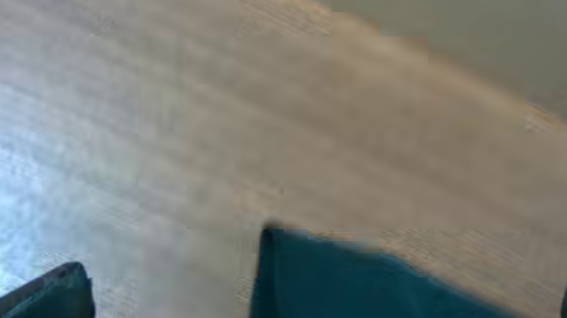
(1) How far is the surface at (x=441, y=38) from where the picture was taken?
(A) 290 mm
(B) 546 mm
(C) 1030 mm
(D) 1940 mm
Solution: A
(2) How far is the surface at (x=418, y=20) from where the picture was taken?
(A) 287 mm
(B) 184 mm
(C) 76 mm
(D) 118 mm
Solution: A
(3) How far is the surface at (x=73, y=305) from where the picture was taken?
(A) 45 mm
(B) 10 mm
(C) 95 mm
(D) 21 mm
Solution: C
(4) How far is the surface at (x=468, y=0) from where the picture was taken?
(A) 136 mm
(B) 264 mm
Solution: B
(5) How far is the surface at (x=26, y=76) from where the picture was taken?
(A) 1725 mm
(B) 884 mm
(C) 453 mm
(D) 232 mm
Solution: D
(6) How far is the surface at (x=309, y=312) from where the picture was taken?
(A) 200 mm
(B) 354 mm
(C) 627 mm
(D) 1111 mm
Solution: A
